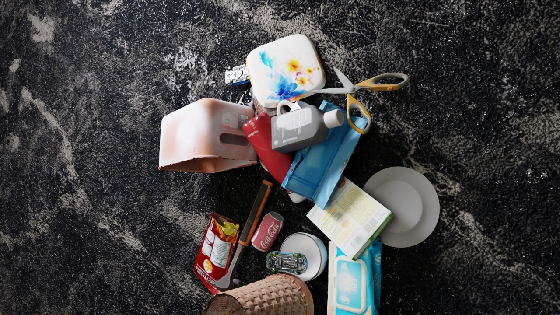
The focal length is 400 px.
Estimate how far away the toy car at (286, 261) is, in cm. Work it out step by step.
Edge pixels: (266, 261), (307, 264)
True size ≈ 9.7 cm
Size in pixels = √((307 − 266)² + (264 − 261)²) = 41 px
Depth = focal length × true size / size in pixels = 400 × 9.7 / 41 = 94.6 cm
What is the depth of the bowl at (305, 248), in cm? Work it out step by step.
Edge pixels: (292, 233), (320, 274)
True size ≈ 11.8 cm
Size in pixels = √((320 − 292)² + (274 − 233)²) = 50 px
Depth = focal length × true size / size in pixels = 400 × 11.8 / 50 = 94.4 cm
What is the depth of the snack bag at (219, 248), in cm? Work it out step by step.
Edge pixels: (228, 218), (206, 287)
True size ≈ 20.4 cm
Size in pixels = √((228 − 206)² + (287 − 218)²) = 72 px
Depth = focal length × true size / size in pixels = 400 × 20.4 / 72 = 113.3 cm
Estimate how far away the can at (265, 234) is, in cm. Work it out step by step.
Edge pixels: (277, 213), (257, 249)
True size ≈ 10.8 cm
Size in pixels = √((277 − 257)² + (249 − 213)²) = 41 px
Depth = focal length × true size / size in pixels = 400 × 10.8 / 41 = 105.4 cm
